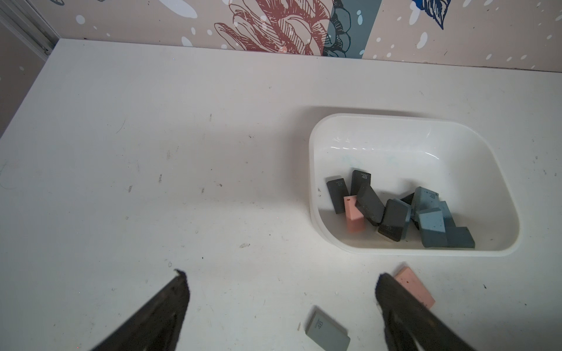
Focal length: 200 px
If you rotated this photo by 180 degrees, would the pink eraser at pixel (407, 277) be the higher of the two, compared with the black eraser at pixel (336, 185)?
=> yes
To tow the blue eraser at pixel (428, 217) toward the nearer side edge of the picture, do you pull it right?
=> yes
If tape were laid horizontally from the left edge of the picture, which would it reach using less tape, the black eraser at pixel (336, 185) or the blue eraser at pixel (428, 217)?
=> the black eraser
